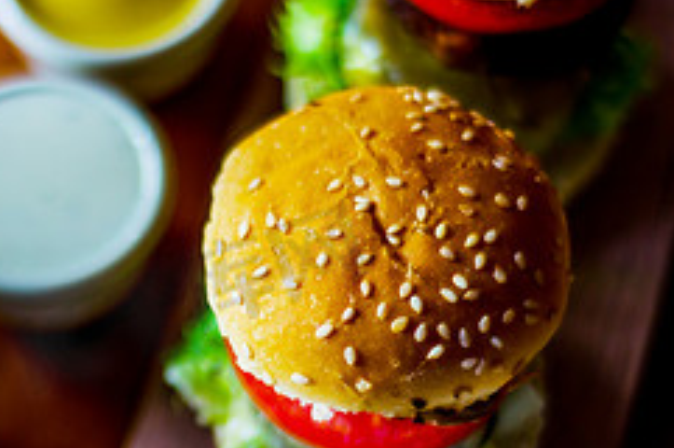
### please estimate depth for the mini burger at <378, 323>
45.2 centimeters.

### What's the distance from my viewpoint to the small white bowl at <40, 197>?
54.5 centimeters.

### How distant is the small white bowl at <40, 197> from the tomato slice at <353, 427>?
10.7 centimeters.

